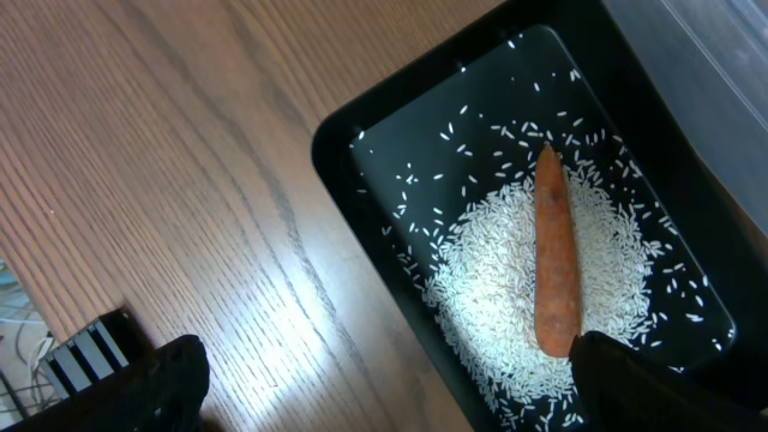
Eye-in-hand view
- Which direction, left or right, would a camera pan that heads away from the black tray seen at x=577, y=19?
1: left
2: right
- 1
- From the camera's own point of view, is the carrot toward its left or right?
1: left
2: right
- 2
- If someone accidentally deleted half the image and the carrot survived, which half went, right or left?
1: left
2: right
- 1
